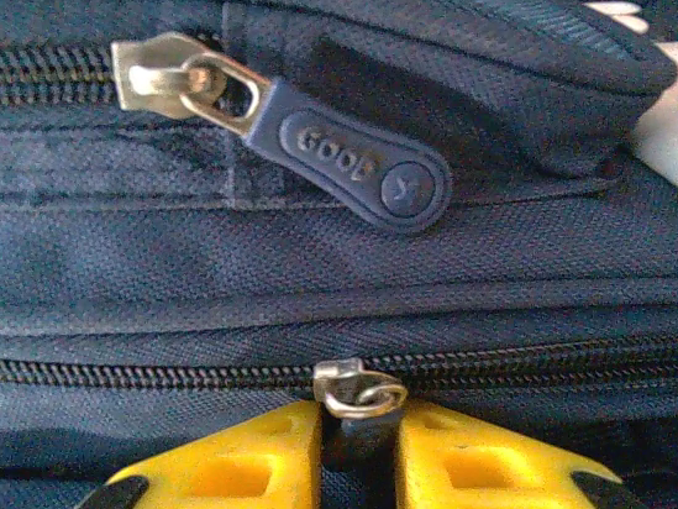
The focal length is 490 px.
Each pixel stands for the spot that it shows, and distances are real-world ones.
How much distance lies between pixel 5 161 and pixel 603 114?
0.103 metres

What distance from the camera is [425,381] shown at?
0.087 metres

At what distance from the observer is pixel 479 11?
0.261 ft

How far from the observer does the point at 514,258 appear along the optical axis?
0.088 metres

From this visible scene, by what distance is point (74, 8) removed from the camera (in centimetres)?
7.2

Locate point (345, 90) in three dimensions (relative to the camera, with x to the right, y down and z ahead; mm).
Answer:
(1, -28, 82)

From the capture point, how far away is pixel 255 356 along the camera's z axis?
0.086m

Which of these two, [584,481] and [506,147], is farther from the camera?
[506,147]

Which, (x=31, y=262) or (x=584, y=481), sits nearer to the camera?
(x=584, y=481)

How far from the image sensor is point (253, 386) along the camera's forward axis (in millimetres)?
87

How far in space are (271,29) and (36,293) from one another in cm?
6.1

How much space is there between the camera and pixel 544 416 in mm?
93

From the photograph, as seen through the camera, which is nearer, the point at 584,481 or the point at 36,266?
the point at 584,481

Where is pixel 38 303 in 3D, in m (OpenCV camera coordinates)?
(-0.052, 0.009, 0.085)

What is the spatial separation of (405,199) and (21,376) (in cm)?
7.3

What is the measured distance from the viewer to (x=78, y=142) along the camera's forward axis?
80 millimetres
